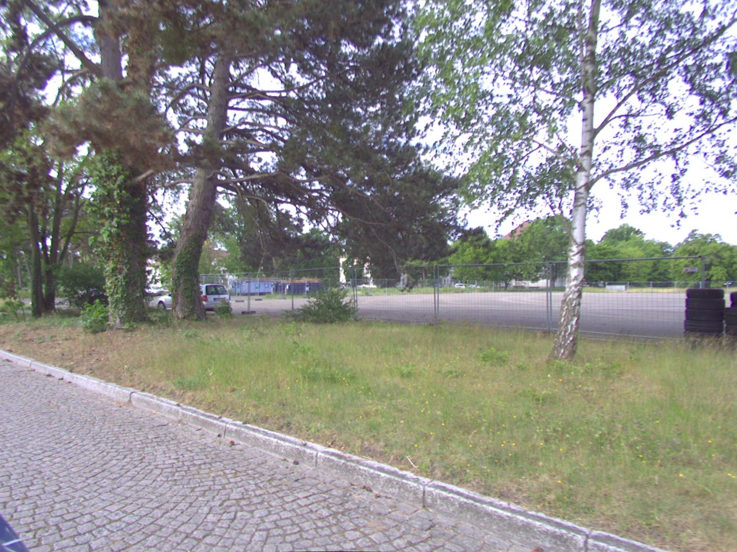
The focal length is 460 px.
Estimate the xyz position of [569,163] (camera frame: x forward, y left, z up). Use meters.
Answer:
(8.25, -3.49, 1.91)

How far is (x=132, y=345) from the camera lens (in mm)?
8884

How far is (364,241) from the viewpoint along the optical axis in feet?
45.3

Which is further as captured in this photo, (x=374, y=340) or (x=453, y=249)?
(x=453, y=249)

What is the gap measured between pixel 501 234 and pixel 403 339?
9.02 ft

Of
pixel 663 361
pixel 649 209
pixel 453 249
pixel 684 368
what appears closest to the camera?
pixel 684 368

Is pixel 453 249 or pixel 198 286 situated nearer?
pixel 453 249

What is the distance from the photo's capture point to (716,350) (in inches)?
306

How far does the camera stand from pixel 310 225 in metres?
21.8

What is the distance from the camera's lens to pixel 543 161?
25.8ft

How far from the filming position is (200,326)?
11792 millimetres

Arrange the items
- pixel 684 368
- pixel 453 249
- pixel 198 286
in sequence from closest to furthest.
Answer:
pixel 684 368, pixel 453 249, pixel 198 286

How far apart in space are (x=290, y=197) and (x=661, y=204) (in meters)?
16.4

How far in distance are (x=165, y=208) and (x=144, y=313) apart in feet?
28.2

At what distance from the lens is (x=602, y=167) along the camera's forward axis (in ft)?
23.8

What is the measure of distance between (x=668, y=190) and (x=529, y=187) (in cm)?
202

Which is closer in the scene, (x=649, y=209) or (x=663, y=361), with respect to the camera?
(x=663, y=361)

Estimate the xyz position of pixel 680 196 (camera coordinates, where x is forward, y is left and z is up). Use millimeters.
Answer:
(7681, -4963, 1233)

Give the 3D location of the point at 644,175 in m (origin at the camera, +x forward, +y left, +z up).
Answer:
(8.40, -4.83, 1.73)

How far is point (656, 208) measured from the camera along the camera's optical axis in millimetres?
7330

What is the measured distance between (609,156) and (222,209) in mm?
15323

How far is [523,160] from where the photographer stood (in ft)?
24.8

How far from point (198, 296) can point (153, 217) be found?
103 inches
